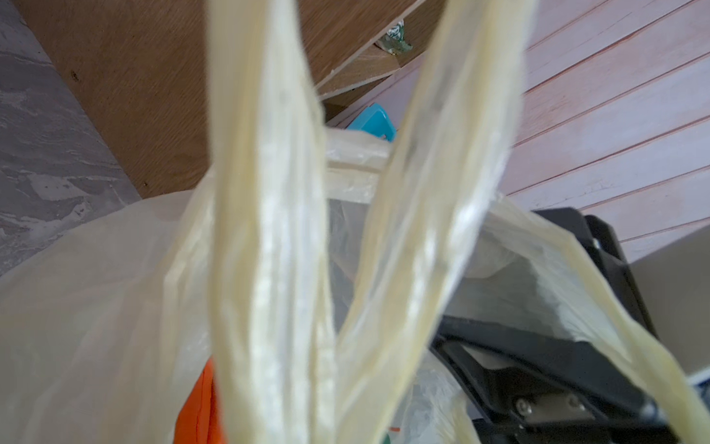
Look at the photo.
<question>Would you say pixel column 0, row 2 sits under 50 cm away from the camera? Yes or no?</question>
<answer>Yes.</answer>
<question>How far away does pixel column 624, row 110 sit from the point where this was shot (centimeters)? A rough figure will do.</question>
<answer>55 cm.</answer>
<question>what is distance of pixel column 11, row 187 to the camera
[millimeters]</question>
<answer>193 mm.</answer>
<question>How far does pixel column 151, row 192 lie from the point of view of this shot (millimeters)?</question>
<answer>265 mm.</answer>
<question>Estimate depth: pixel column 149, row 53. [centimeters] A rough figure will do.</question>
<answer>21 cm.</answer>
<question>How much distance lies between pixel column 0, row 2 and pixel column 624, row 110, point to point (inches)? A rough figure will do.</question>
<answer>29 in.</answer>
